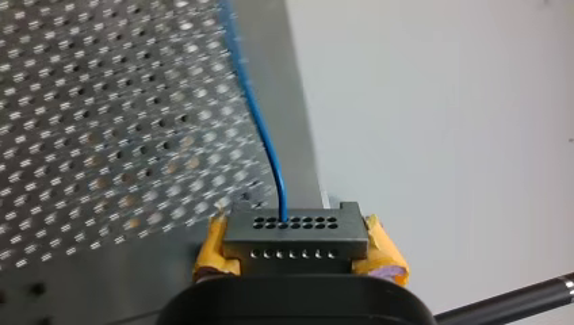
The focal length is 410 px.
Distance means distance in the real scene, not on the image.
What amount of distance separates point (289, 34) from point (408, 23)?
0.122 meters

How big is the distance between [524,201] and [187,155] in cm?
35.7

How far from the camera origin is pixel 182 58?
36.1 cm

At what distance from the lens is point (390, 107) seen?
0.408 meters

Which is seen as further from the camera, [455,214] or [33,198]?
[455,214]

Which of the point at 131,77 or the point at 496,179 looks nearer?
the point at 131,77

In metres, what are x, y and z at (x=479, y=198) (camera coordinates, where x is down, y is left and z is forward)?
(0.026, -0.203, 0.436)

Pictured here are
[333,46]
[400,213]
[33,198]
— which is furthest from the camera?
[400,213]

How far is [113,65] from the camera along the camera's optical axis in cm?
35.2

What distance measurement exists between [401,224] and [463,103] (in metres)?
0.139

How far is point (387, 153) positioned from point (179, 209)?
21.1cm

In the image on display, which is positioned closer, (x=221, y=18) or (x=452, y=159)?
(x=221, y=18)

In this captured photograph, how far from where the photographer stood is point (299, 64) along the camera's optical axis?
15.20 inches

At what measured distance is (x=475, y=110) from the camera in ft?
1.385

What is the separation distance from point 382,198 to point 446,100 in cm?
11.8

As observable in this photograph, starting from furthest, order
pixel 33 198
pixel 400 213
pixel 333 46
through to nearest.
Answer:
pixel 400 213, pixel 333 46, pixel 33 198

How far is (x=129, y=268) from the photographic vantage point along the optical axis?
354mm

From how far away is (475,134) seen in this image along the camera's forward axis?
1.396 ft

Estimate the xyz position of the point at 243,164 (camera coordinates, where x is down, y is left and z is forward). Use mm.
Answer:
(-9, 42, 369)

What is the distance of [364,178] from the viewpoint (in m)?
0.414

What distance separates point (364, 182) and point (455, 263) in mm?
137

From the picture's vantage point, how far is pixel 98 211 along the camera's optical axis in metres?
0.351

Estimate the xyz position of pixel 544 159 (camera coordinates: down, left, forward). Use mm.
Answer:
(-16, -275, 439)
